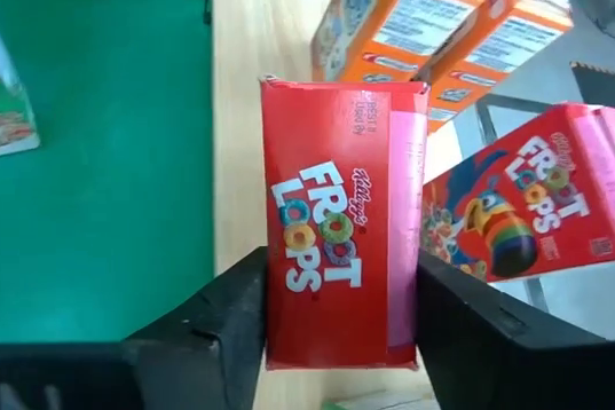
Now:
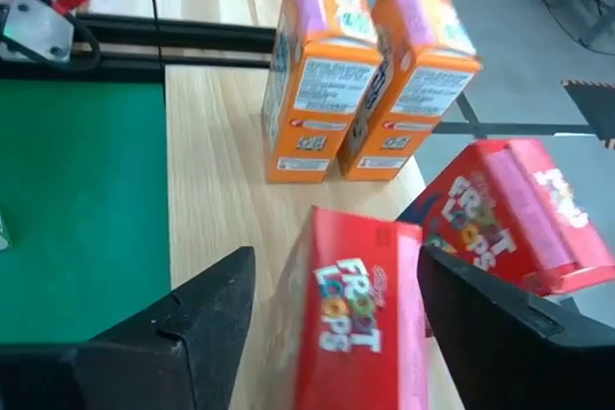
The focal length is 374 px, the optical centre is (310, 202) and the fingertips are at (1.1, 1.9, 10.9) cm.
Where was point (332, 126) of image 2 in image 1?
[403, 66]
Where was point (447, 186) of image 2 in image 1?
[518, 144]
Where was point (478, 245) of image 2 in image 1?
[542, 206]
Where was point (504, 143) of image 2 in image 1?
[594, 109]
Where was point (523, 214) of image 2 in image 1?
[604, 181]
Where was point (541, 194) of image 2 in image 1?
out of view
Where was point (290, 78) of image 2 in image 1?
[376, 5]
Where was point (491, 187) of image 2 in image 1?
[574, 150]
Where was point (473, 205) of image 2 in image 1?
[546, 166]
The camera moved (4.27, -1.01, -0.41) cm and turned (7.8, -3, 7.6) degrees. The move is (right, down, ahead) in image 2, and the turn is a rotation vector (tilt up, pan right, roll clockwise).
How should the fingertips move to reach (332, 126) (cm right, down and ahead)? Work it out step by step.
In image 1: (403, 66)
Lens distortion: small
Corrected for the turn = (403, 66) rotated by (-7.8, 3, -7.6) degrees = (405, 108)
Disparity in x = 405 − 332 = 73 px
Pixels from centre = 405 − 310 = 95 px
Depth = (focal length × move right − pixels from centre × move ahead) ÷ disparity = (374 × 4.27 − 95 × (-0.41)) ÷ 73 = (1596.98 − (-38.95)) ÷ 73 = 1635.93 ÷ 73 = 22.4 cm
Right of the camera = (x − centre x) × depth ÷ focal length = (332 − 310) × 22.4 ÷ 374 = 1.3 cm
Down from the camera = (y − centre y) × depth ÷ focal length = (126 − 202) × 22.4 ÷ 374 = -4.6 cm
From the fingertips = (right, down, depth) − fingertips = (1.3, -4.6, 22.4) − (1.1, 1.9, 10.9) = (0.2, -6.5, 11.5) cm
Between the fingers? no
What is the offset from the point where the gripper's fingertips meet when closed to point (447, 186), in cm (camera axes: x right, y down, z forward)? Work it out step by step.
In image 1: (518, 144)
Lens distortion: small
Corrected for the turn = (518, 144) rotated by (-7.8, 3, -7.6) degrees = (534, 166)
Disparity in x = 534 − 447 = 87 px
Pixels from centre = 534 − 310 = 224 px
Depth = (focal length × move right − pixels from centre × move ahead) ÷ disparity = (374 × 4.27 − 224 × (-0.41)) ÷ 87 = (1596.98 − (-91.84)) ÷ 87 = 1688.82 ÷ 87 = 19.4 cm
Right of the camera = (x − centre x) × depth ÷ focal length = (447 − 310) × 19.4 ÷ 374 = 7.1 cm
Down from the camera = (y − centre y) × depth ÷ focal length = (186 − 202) × 19.4 ÷ 374 = -0.8 cm
From the fingertips = (right, down, depth) − fingertips = (7.1, -0.8, 19.4) − (1.1, 1.9, 10.9) = (6.0, -2.7, 8.5) cm
Between the fingers? no
